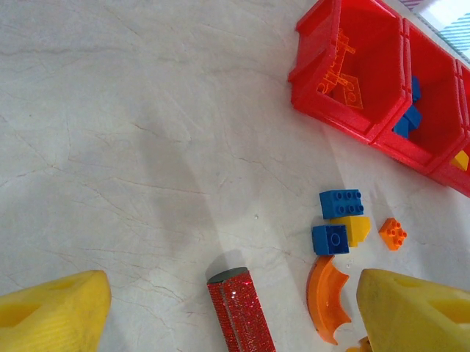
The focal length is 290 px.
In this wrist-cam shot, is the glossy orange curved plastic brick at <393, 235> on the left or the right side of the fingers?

Right.

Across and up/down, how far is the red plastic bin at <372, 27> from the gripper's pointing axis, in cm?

19.6 cm right and 8.6 cm up.

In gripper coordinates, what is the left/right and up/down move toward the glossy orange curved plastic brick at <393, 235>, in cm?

21.3 cm right and 15.9 cm down.

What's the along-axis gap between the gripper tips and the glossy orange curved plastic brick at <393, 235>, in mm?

234 mm.

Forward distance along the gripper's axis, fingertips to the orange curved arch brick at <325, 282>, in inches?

6.1 in.

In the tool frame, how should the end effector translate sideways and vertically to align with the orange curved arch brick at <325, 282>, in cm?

10.0 cm right and 16.2 cm down.

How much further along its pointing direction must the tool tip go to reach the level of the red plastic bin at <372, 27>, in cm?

37.6 cm.

